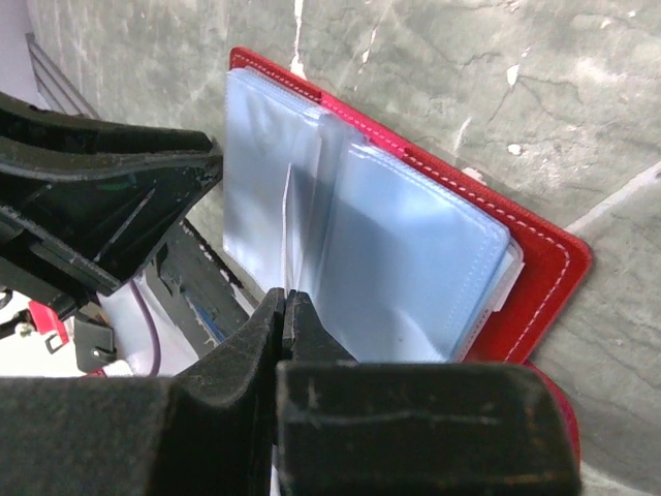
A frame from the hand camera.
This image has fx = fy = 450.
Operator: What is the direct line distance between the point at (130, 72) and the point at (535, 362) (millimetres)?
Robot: Best guess: 305 mm.
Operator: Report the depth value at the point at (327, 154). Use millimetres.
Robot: Around 157 mm.
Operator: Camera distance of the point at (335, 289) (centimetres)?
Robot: 17.6 cm.
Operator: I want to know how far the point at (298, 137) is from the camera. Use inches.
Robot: It's about 6.4 in away.
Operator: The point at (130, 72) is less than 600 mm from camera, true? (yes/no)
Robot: Yes.
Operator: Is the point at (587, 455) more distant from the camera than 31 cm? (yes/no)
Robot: No.
